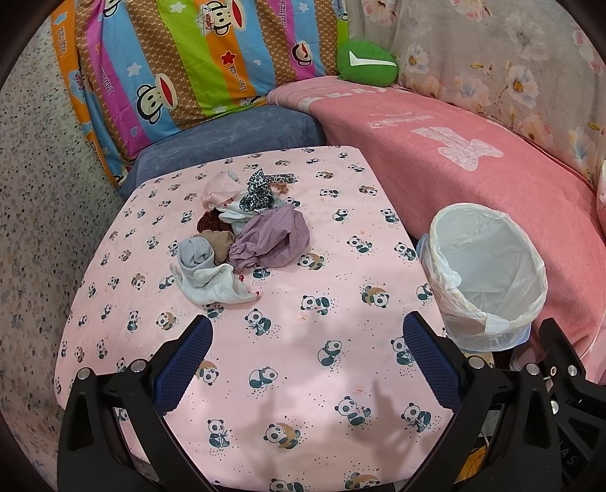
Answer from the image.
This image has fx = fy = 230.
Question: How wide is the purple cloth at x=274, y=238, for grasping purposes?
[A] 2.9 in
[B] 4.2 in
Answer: A

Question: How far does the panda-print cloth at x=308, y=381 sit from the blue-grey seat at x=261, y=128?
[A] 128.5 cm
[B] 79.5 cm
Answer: B

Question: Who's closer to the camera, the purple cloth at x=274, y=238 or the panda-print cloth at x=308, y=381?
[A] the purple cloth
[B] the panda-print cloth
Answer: B

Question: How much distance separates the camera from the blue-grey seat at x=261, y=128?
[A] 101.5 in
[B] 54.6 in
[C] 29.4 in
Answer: C

